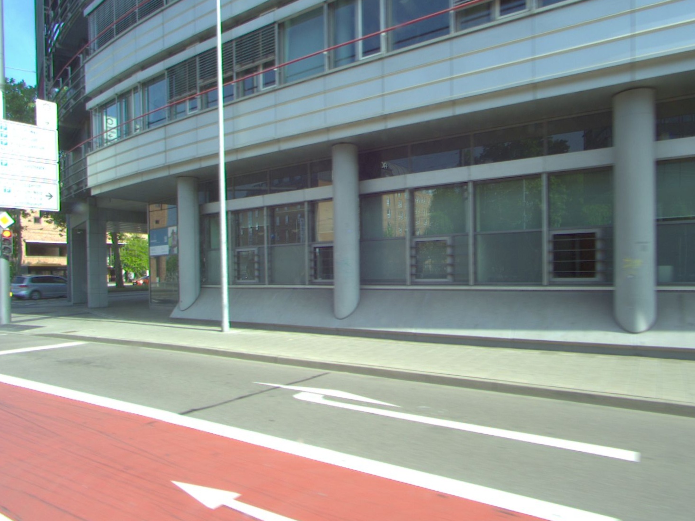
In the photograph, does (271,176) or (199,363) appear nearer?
(199,363)

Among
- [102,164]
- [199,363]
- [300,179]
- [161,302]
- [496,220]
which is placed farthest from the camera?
[161,302]

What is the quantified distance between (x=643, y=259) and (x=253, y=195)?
32.9ft

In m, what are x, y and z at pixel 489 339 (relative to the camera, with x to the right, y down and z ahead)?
(2.72, 1.45, 8.75)

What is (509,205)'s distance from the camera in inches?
385

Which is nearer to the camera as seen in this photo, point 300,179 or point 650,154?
point 650,154

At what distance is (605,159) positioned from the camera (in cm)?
842

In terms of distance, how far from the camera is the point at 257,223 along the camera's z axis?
46.6ft

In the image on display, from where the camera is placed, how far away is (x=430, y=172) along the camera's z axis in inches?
406

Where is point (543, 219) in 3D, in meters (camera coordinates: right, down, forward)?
(3.82, -0.77, 8.91)

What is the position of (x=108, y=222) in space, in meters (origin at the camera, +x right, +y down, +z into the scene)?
(-11.01, -1.66, 22.12)

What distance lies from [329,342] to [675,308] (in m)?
6.36

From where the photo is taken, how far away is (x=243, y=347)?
9487 mm

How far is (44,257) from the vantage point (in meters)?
66.6

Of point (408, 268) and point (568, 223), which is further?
point (408, 268)

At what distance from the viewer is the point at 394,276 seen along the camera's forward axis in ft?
36.6

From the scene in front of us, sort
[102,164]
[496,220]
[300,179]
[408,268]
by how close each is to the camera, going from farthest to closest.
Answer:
[102,164], [300,179], [408,268], [496,220]

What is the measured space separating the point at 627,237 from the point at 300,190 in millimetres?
8018

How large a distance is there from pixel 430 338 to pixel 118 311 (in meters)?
14.6

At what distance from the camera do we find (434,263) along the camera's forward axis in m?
10.7

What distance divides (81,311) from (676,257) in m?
20.9

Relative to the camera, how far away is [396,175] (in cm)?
1109

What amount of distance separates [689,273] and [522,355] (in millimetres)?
3224
